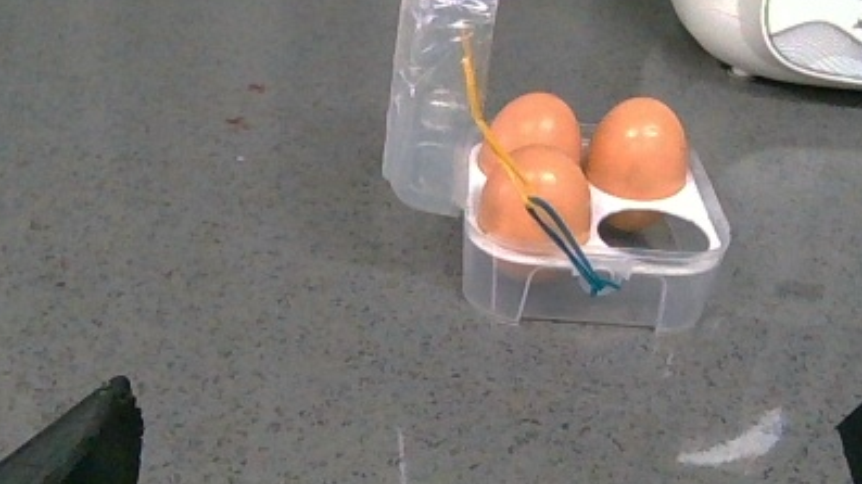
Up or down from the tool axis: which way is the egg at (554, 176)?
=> Down
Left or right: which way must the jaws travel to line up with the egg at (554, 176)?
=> Right
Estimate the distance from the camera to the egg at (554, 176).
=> 12.4 inches
